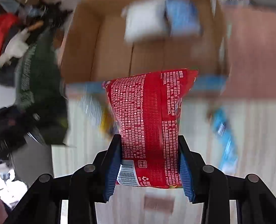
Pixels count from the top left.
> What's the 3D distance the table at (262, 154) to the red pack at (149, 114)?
33.4 cm.
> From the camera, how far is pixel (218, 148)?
30.7 cm.
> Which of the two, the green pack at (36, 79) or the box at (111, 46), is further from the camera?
The box.
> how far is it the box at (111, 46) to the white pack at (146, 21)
12.9 cm.
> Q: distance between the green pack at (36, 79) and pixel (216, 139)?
34.4 cm.
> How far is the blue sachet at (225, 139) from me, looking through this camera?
29.1 cm.
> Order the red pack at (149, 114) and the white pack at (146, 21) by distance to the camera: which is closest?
The red pack.
